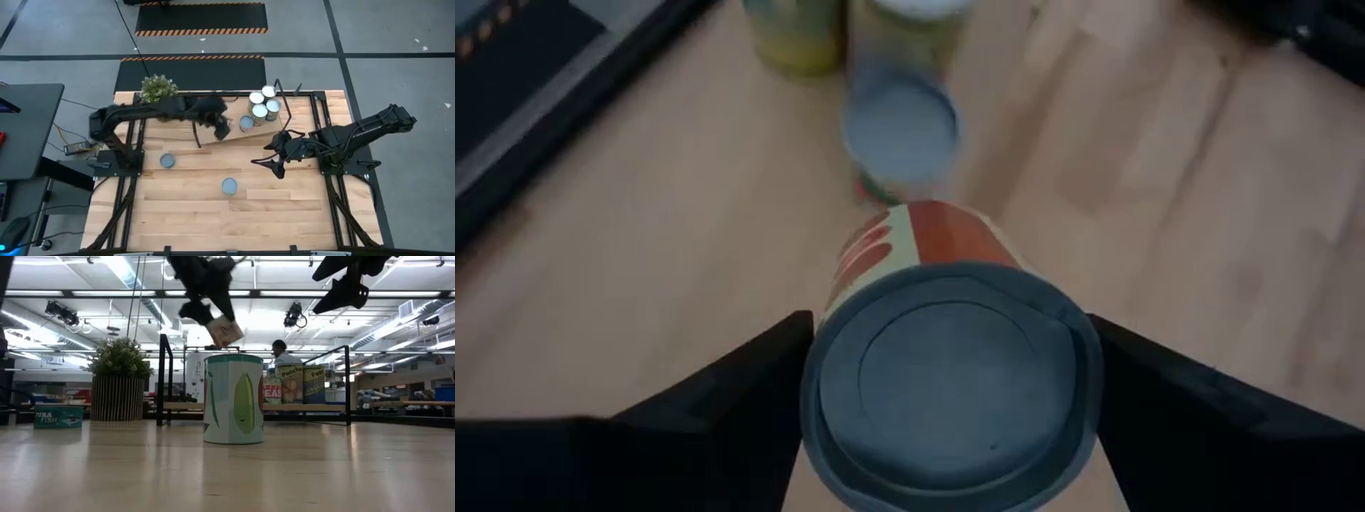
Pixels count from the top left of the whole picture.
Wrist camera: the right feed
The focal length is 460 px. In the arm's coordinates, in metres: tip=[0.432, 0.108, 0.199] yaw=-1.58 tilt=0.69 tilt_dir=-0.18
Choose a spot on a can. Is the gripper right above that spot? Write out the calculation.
Can: at (945, 362)
Going straight down, the gripper lands at: (955, 341)
Gap right in the image ≈ -0.006 m
Gap up in the image ≈ -0.007 m
Image right, in the arm's axes = (cos(yaw), sin(yaw)) = (cos(-1.58), sin(-1.58)) = (-0.009, -1.000)
Image up, in the arm's axes = (-sin(yaw), cos(yaw)) = (1.000, -0.009)
Move = gap right × image right + gap up × image up = -0.006 × (-0.009, -1.000) + (-0.007) × (1.000, -0.009) = (-0.007, 0.006) m
New position = tip + move = (0.432, 0.108) + (-0.007, 0.006) = (0.425, 0.114) m
Distance to move = √((-0.007)² + 0.006²) = 0.009 m
Lined up (within 0.02 m)? 0.009 < 0.02, so yes
